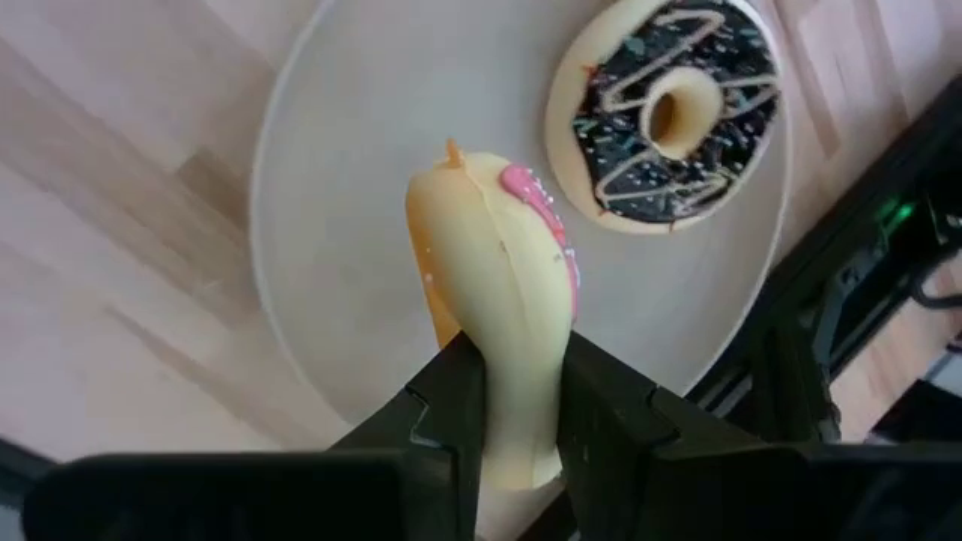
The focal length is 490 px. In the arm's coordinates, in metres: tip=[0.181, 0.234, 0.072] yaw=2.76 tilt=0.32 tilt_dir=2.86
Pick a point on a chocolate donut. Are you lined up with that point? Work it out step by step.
Chocolate donut: at (647, 185)
Spot straight below the gripper: (437, 249)
Error right in the picture ≈ 0.065 m
Error up in the picture ≈ 0.026 m
Picture right, in the arm's axes = (cos(yaw), sin(yaw)) = (cos(2.76), sin(2.76)) = (-0.928, 0.372)
Picture up, in the arm's axes = (-sin(yaw), cos(yaw)) = (-0.372, -0.928)
Move = error right × picture right + error up × picture up = 0.065 × (-0.928, 0.372) + 0.026 × (-0.372, -0.928) = (-0.070, 0.000) m
Target = tip + move = (0.181, 0.234) + (-0.070, 0.000) = (0.111, 0.234) m
Length of the move = √((-0.070)² + 0.000²) = 0.070 m
Lined up (within 0.02 m)? 0.070 ≥ 0.02, so no
